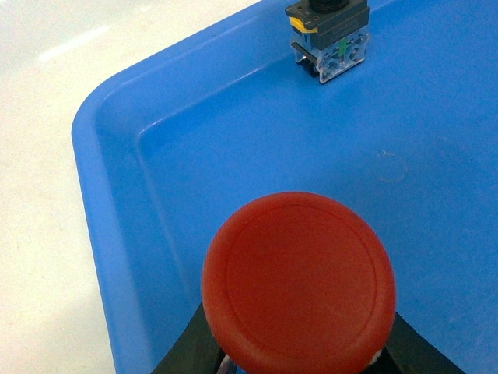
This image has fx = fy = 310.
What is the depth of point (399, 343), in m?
0.06
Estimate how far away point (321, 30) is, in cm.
15.7
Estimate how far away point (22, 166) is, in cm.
21.3
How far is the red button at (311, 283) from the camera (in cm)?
6.1
